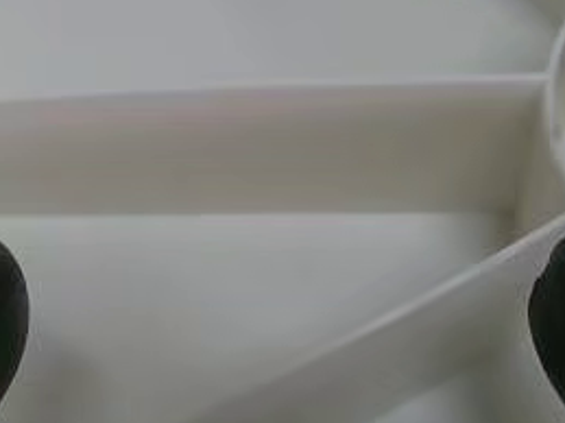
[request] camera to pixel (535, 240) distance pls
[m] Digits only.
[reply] 0.108
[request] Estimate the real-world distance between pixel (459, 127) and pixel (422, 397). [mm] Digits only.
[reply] 38
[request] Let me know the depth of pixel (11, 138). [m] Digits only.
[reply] 0.128
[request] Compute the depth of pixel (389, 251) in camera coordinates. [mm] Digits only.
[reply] 138
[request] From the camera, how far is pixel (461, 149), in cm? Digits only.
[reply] 13.1
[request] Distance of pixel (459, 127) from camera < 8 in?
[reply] yes
